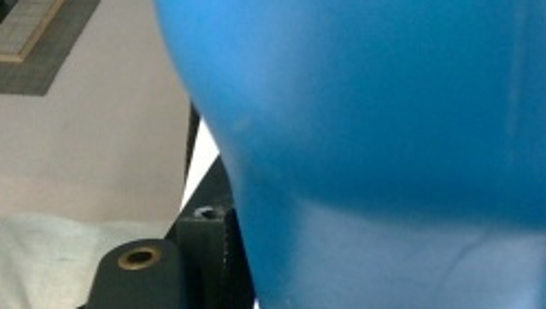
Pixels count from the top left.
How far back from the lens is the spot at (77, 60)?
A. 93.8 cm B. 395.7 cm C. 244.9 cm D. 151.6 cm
D
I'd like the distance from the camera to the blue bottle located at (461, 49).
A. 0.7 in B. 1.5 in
B
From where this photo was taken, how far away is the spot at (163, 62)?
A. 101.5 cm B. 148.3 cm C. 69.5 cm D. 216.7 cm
B
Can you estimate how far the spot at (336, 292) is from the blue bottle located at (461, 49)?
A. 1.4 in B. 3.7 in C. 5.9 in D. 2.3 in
A
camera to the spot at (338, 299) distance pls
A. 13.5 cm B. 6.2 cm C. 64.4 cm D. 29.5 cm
B
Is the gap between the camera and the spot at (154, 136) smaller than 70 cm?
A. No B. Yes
A
